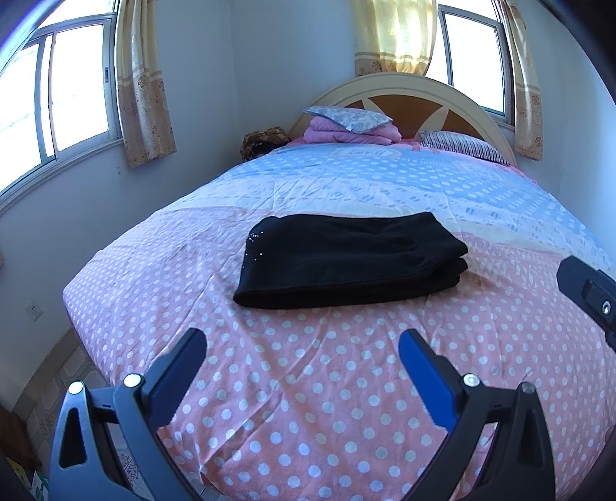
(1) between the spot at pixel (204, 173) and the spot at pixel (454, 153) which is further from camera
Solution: I'd go with the spot at pixel (204, 173).
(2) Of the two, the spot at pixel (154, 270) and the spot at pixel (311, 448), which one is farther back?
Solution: The spot at pixel (154, 270).
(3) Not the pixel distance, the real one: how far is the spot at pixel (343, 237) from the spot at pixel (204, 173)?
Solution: Straight line: 157 centimeters.
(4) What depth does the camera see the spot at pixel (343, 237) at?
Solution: Maybe 29 centimeters.
